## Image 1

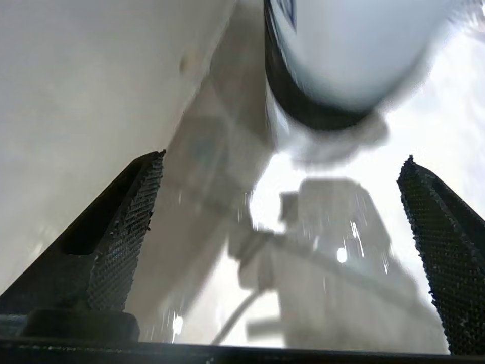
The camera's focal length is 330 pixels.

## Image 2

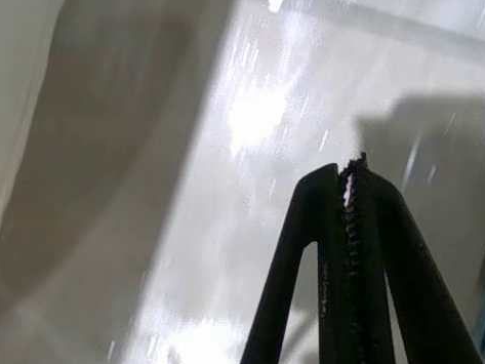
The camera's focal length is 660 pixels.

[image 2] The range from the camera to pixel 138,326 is 14.2 inches.
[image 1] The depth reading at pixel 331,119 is 5.9 inches.
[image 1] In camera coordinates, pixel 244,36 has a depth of 12.2 inches.
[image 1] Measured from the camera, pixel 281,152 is 11.7 inches away.
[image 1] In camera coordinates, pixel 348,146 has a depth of 11.6 inches.
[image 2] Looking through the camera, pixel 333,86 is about 13.5 inches away.
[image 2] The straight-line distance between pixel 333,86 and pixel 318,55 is 0.7 inches.
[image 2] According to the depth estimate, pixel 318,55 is 13.5 inches from the camera.
